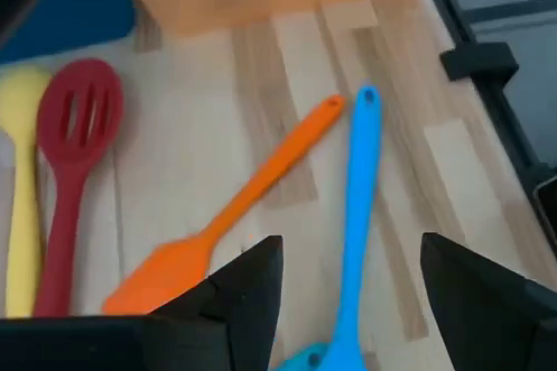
Left or right: which way does the orange spatula at pixel x=226, y=223 travel to reach the red slotted spoon at pixel x=70, y=151 in this shot? left
Is the yellow spoon at pixel x=19, y=185 close enough for the gripper's fingertips, given they can travel 60cm at most? Write 1 for yes and 0 for no. 1
Getting the blue spatula at pixel x=354, y=223 to the yellow spoon at pixel x=19, y=185 means moving it which way on screen, right or left? left
Regarding the picture, is the red slotted spoon at pixel x=70, y=151 down or up from the blue spatula at pixel x=354, y=223? up
Which direction on screen, down or up, brings the orange spatula at pixel x=226, y=223 to the red slotted spoon at pixel x=70, y=151? up
